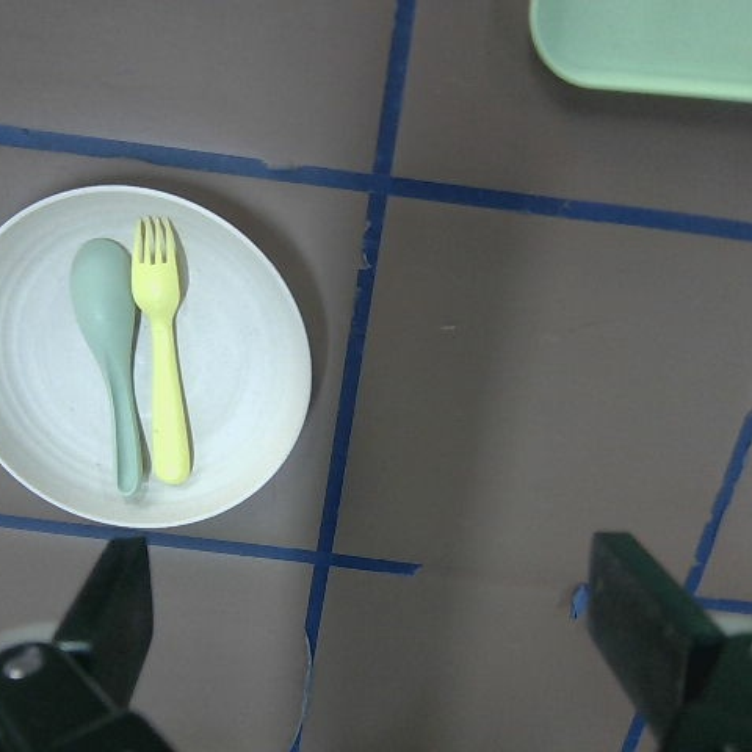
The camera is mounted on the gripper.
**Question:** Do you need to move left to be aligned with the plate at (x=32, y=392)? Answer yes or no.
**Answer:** Yes

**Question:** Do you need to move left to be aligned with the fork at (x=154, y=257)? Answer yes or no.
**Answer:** Yes

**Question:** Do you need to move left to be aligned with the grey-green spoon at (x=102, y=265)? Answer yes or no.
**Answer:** Yes

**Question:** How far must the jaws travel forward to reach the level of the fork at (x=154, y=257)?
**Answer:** 24.9 centimeters

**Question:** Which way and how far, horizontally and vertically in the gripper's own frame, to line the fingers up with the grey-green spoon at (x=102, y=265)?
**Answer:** Left: 13.2 centimeters, then up: 4.6 centimeters

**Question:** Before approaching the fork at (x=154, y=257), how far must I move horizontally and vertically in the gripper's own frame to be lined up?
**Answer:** Left: 10.4 centimeters, then up: 5.1 centimeters

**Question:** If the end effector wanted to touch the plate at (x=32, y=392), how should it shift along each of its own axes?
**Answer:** Left: 18.3 centimeters, then down: 2.8 centimeters, then forward: 26.5 centimeters

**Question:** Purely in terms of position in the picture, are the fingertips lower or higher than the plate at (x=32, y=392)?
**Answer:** Lower

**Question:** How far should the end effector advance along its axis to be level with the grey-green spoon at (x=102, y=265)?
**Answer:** 24.9 centimeters

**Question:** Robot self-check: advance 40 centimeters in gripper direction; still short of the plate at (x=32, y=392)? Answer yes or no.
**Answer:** No

